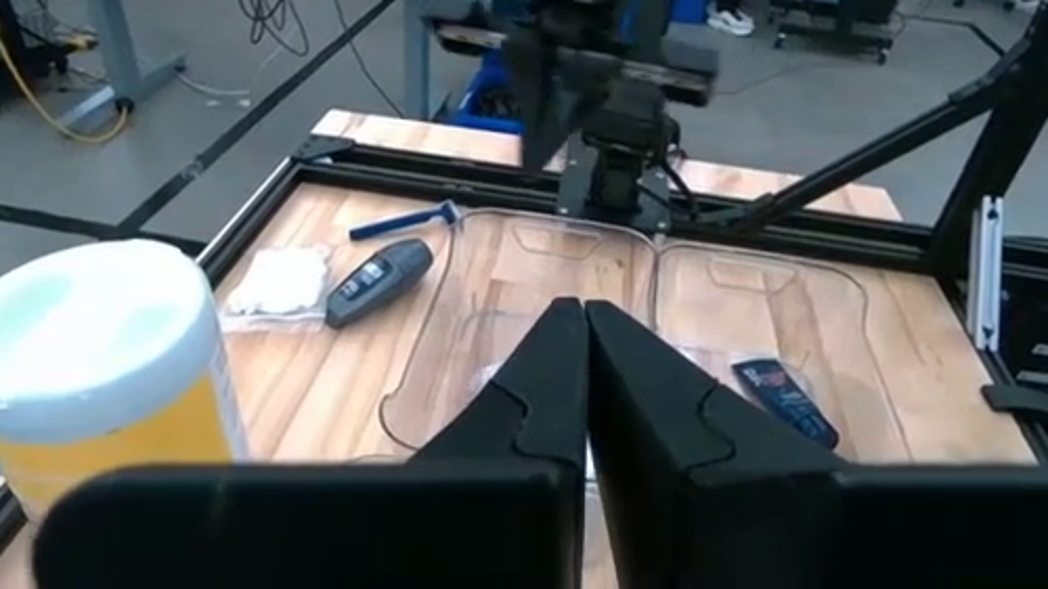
Is the white packet at <277, 296> slimmer than 3.4 cm? True or false? false
The white packet at <277, 296> doesn't move, so does the white lid at <82, 338> have to travel farther from the camera or closer to the camera to get to it? farther
Does the white packet at <277, 296> need to be pushed right or left to be horizontally centred in the photo? right
